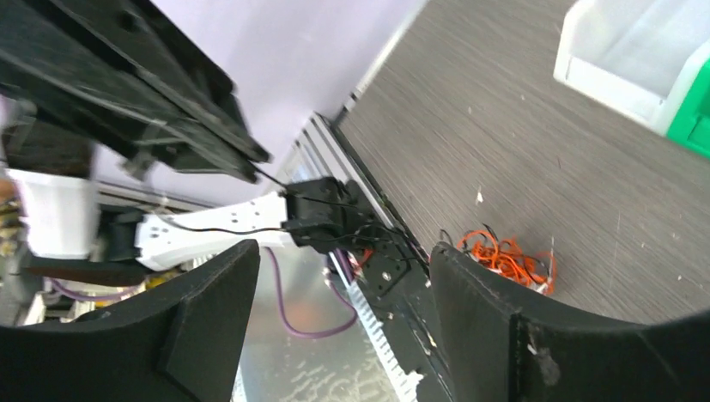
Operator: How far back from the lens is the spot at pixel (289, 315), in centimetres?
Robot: Looks like 66.2 cm.
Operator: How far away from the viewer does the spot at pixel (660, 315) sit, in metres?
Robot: I'd estimate 0.304 m.
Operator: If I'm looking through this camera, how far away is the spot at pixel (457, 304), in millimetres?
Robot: About 114 mm from the camera.
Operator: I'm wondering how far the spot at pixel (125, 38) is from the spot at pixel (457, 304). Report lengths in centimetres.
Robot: The distance is about 16.5 cm.
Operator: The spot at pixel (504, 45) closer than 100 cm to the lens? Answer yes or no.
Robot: Yes.
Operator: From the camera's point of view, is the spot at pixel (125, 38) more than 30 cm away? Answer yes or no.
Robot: No.
